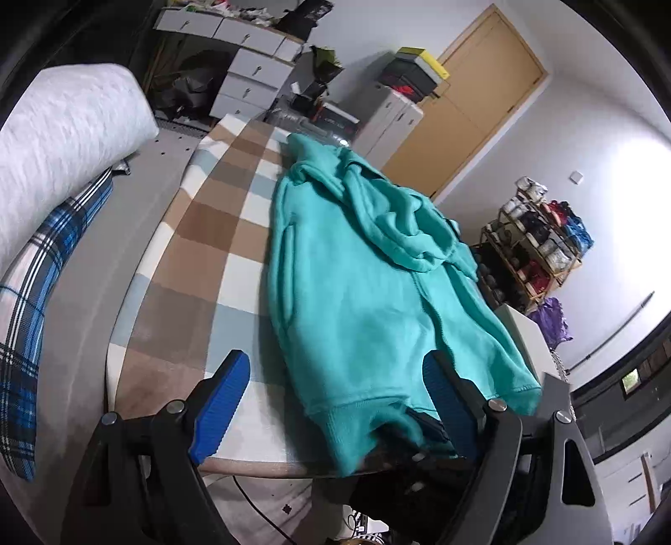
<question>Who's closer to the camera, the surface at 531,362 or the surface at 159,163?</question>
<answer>The surface at 531,362 is in front.</answer>
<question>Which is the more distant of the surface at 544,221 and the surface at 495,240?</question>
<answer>The surface at 495,240 is the more distant one.</answer>
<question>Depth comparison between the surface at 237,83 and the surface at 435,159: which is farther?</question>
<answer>The surface at 435,159 is deeper.</answer>
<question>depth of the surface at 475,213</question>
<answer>Roughly 77.4 inches.</answer>
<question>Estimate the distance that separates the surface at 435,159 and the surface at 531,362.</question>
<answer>It comes to 84.8 inches.</answer>
